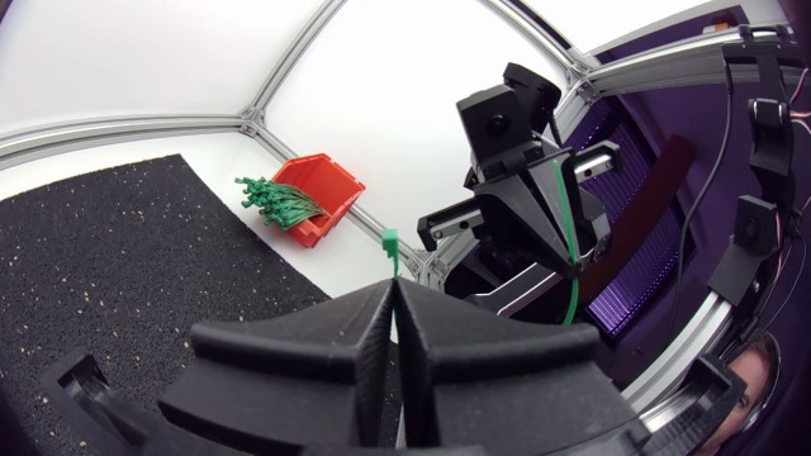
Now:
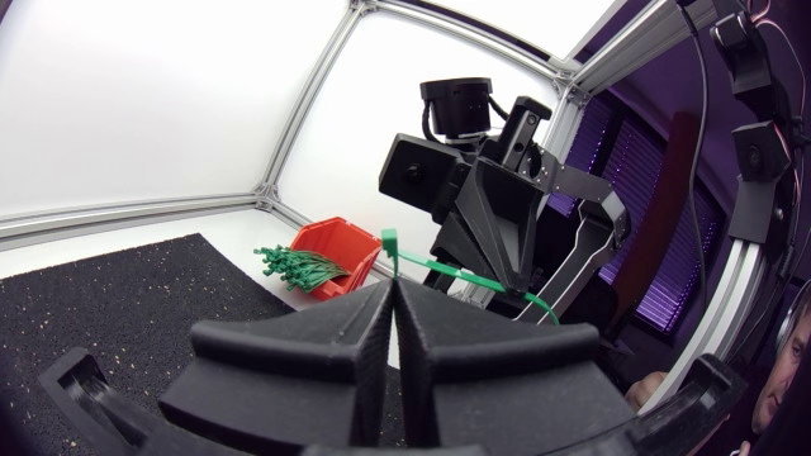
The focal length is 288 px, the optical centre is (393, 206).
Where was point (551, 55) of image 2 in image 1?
[573, 45]
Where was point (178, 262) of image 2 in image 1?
[154, 185]
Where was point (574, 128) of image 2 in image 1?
[576, 120]
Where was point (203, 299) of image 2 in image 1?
[177, 227]
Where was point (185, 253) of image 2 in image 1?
[163, 176]
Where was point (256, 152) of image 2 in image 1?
[250, 75]
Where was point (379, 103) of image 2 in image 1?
[387, 46]
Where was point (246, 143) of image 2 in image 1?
[242, 64]
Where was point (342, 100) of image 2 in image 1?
[350, 36]
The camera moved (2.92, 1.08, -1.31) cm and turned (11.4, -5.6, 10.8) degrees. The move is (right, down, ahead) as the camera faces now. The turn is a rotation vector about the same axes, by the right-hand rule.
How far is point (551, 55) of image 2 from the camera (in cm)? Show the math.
In image 1: (573, 45)
Lens distortion: too large to triangulate
Depth ~ 63.1 cm
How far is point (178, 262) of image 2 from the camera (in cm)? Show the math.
In image 1: (154, 185)
Lens distortion: too large to triangulate
Depth ~ 39.0 cm
